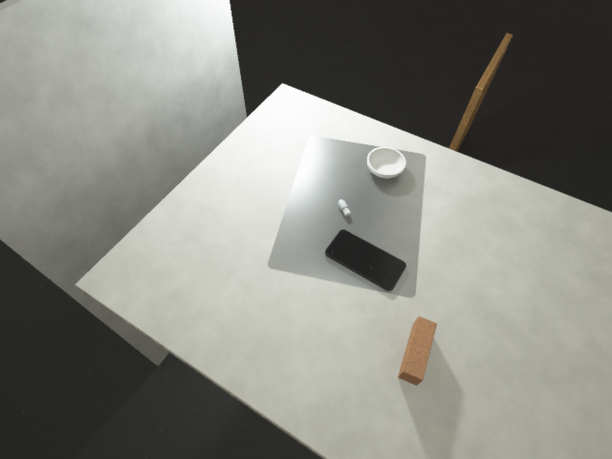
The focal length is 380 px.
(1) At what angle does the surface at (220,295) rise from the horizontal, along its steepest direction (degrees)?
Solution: 0
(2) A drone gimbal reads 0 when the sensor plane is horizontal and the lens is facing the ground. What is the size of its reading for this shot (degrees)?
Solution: 34
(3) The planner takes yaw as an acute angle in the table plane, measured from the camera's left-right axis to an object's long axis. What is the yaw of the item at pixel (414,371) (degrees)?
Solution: 67
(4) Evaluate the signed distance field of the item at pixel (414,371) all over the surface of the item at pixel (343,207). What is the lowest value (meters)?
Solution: 0.257
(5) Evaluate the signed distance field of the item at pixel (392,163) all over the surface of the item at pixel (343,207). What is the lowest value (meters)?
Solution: 0.102
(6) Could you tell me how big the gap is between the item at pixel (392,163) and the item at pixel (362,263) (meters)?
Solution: 0.160
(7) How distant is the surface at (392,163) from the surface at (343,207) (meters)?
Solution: 0.184
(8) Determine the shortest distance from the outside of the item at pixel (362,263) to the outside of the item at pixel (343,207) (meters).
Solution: 0.036
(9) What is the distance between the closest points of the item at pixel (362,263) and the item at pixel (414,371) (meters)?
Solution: 0.071
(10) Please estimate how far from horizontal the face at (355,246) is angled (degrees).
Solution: 0
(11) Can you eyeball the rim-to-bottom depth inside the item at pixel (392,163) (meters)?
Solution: 0.024
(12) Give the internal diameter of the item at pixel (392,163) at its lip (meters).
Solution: 0.080
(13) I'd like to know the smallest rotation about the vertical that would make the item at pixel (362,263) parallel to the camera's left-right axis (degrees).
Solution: 34
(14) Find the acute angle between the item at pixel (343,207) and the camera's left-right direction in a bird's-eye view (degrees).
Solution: 68
